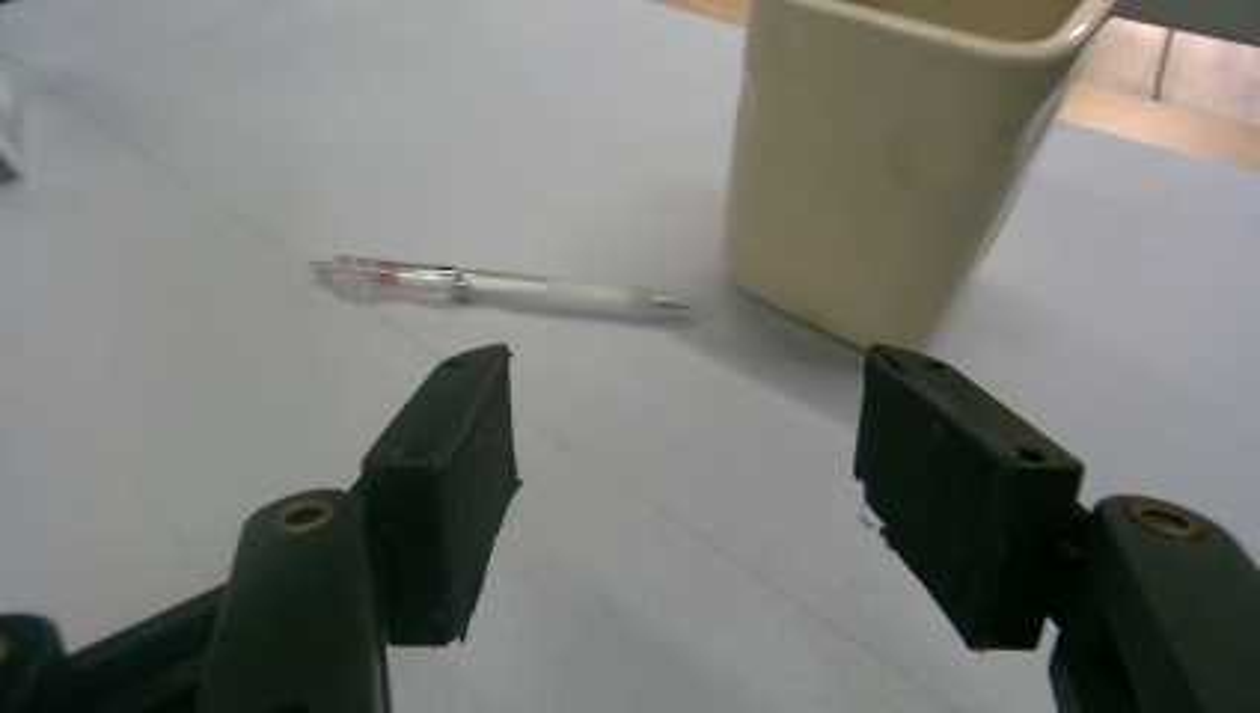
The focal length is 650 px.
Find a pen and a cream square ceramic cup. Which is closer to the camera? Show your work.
Pen: at (364, 277), depth ≈ 25.6 cm
Cream square ceramic cup: at (904, 93), depth ≈ 15.5 cm
Comparison: 15.5 < 25.6
Closer to the camera: cream square ceramic cup
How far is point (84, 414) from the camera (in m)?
0.214
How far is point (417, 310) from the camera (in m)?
0.243
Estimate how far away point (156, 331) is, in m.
0.239
